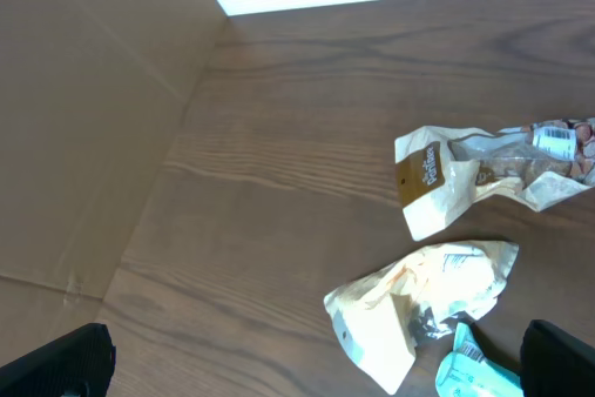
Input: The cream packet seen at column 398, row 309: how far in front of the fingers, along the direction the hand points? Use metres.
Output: 0.227
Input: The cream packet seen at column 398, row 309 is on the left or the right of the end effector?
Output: right
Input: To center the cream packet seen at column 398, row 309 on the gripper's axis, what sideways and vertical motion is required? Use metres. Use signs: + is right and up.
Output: (0.105, -0.181)
